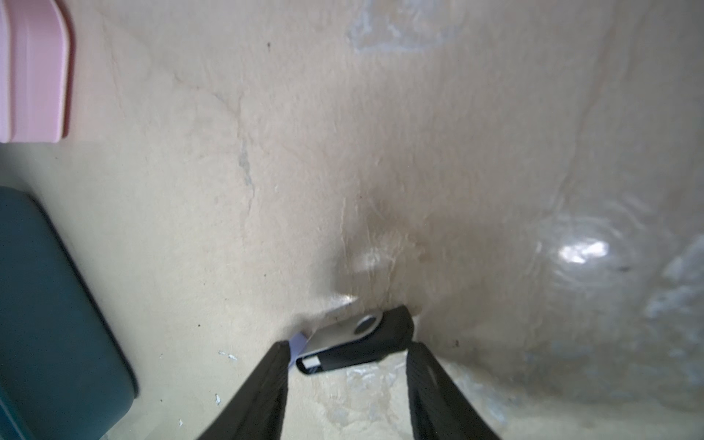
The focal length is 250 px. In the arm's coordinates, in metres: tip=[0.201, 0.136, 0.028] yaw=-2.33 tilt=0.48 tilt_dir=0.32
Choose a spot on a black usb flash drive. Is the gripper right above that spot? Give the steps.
Black usb flash drive: pixel (355, 343)
Spot straight below the gripper: (350, 358)
Offset right in the picture ~ 0.001 m
Offset up in the picture ~ 0.005 m
Picture right, in the arm's axes = (cos(yaw), sin(yaw)) = (cos(-2.33), sin(-2.33)) = (-0.688, -0.725)
Picture up, in the arm's axes = (-sin(yaw), cos(yaw)) = (0.725, -0.688)
Move = offset right * picture right + offset up * picture up = 0.001 * (-0.688, -0.725) + 0.005 * (0.725, -0.688) = (0.003, -0.004) m
Goal = tip + move = (0.201, 0.136) + (0.003, -0.004) = (0.204, 0.132) m
Length of the move = sqrt(0.003**2 + (-0.004)**2) = 0.005 m
Lined up (within 0.02 m)? 0.005 < 0.02, so yes
